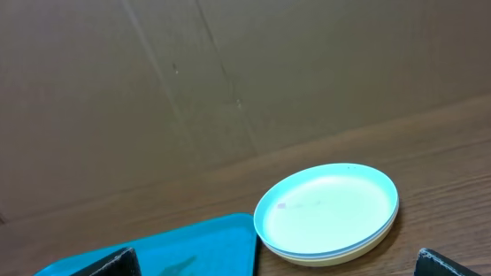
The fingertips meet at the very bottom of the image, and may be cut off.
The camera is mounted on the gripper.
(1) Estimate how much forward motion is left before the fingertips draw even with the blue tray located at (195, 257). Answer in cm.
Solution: 23.5
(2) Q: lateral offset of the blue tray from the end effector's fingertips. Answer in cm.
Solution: 11.3 left
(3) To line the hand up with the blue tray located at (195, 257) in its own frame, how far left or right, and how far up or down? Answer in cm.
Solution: 11.3 left, 22.3 down
